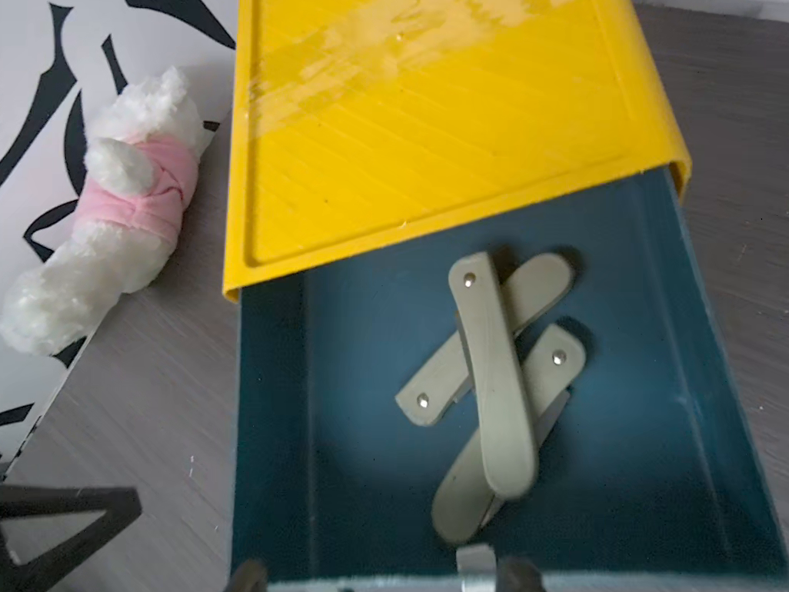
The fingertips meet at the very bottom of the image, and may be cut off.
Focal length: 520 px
Question: Does the direction the gripper faces take it within 4 centimeters of the dark teal plastic drawer at (341, 460)? Answer yes or no.
Answer: no

Question: Is the dark teal plastic drawer at (341, 460) beyond where the jaws end up after a 29 centimeters advance along their pointing direction? Answer yes or no.
Answer: no

